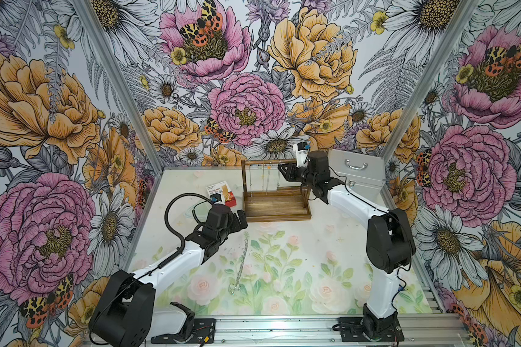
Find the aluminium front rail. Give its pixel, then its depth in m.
(277, 339), 0.752 m
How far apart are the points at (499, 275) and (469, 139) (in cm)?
41.1
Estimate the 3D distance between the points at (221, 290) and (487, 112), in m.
1.020
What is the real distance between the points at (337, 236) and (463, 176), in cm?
47.6
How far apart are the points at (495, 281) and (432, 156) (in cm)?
45.7
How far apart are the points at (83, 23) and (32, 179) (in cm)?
53.1
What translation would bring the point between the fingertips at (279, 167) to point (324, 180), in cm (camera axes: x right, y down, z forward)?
12.7, 5.9, -19.4
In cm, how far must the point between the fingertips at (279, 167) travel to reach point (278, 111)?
27.8
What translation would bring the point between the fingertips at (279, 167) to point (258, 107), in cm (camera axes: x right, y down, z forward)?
-8.6, -26.9, 8.0
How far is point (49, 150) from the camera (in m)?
0.619
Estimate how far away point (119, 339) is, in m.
0.411
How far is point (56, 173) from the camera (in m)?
0.637
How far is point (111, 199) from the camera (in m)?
0.877
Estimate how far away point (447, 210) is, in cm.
83.0
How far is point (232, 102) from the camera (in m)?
0.991
